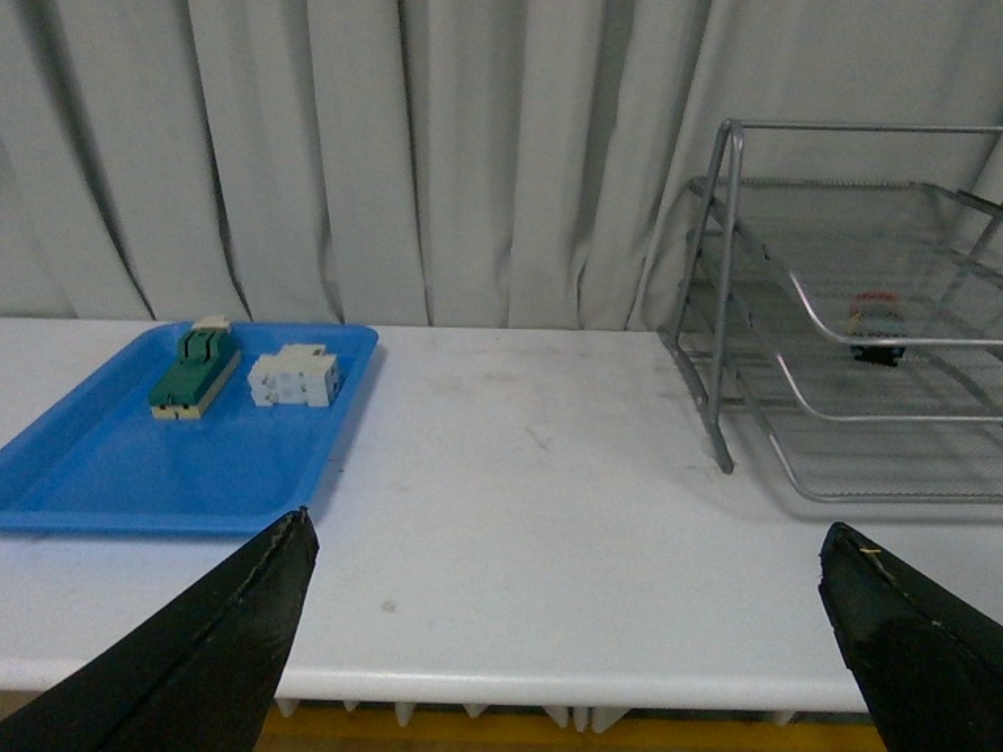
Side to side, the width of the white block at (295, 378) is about 3.3 inches.
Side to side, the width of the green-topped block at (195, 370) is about 2.1 inches.
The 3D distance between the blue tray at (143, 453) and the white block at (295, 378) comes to 5.6 inches.
